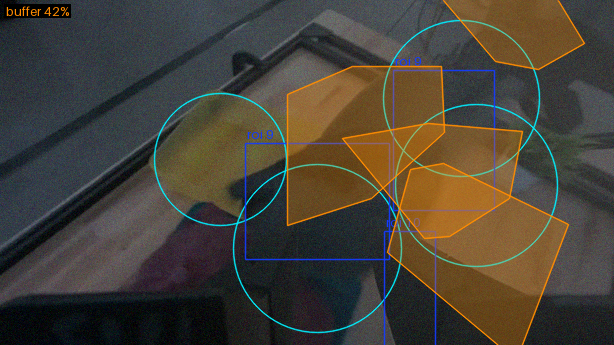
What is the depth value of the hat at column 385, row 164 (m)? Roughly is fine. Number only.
0.23
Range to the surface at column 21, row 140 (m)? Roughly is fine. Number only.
1.52
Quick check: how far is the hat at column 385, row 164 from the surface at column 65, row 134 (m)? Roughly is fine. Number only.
1.88
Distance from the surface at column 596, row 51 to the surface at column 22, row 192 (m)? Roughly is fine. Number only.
1.91
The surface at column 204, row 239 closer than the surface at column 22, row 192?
Yes.
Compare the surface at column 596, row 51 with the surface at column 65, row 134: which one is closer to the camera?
surface at column 596, row 51
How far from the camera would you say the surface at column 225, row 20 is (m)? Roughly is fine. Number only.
2.24
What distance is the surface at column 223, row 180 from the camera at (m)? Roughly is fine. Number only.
0.53
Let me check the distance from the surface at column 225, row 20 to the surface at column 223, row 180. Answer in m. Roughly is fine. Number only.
2.11
